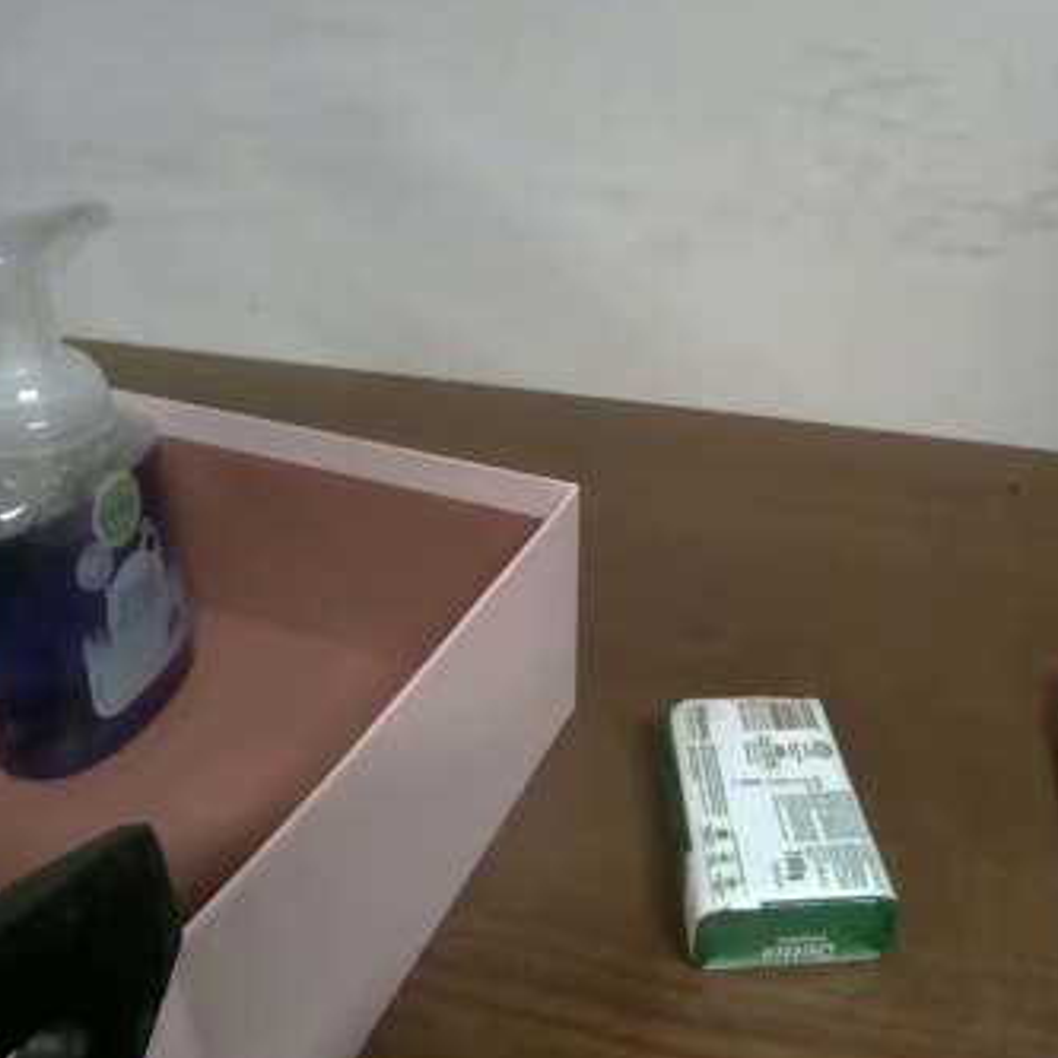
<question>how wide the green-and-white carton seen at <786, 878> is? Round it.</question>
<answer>I'd put it at 2 inches.</answer>
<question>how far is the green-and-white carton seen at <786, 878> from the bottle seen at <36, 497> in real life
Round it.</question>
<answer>Roughly 9 inches.</answer>
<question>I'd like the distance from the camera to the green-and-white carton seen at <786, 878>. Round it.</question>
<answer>Its depth is about 11 inches.</answer>
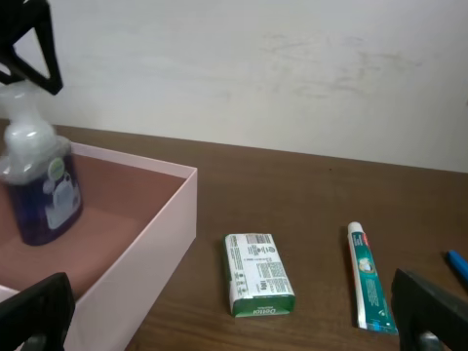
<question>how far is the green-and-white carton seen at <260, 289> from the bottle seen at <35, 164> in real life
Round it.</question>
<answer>Roughly 9 inches.</answer>
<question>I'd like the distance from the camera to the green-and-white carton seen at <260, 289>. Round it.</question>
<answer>Its depth is about 11 inches.</answer>
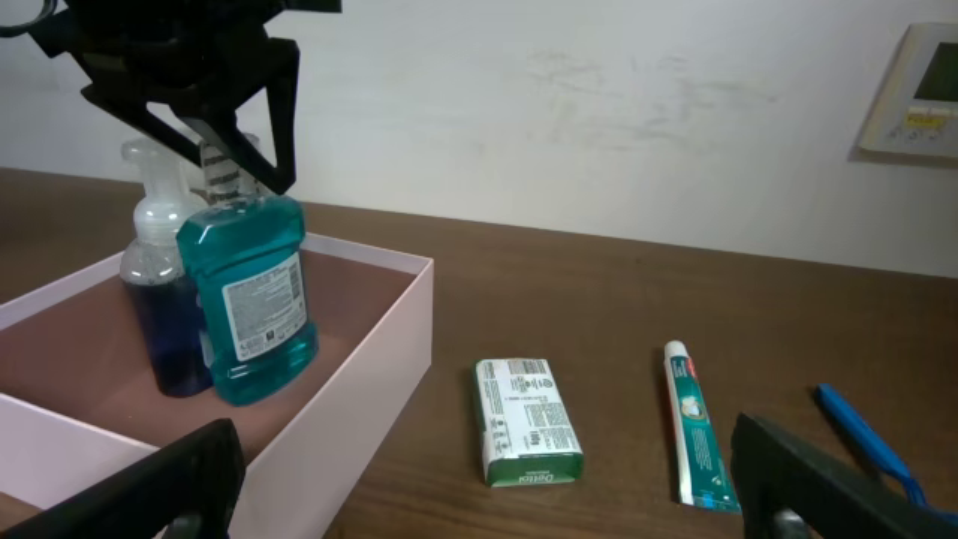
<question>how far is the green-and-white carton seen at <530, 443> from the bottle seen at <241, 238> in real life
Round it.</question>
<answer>Roughly 8 inches.</answer>
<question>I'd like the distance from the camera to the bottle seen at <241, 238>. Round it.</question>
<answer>Its depth is about 11 inches.</answer>
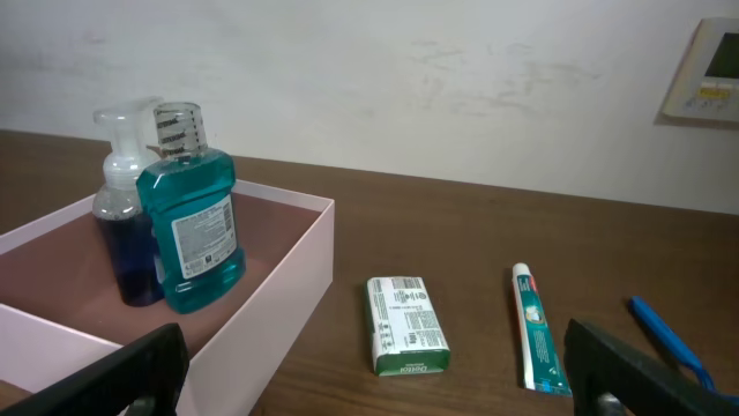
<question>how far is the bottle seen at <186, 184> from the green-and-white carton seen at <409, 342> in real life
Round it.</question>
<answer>Roughly 8 inches.</answer>
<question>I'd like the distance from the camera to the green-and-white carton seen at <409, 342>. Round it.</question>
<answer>Its depth is about 11 inches.</answer>
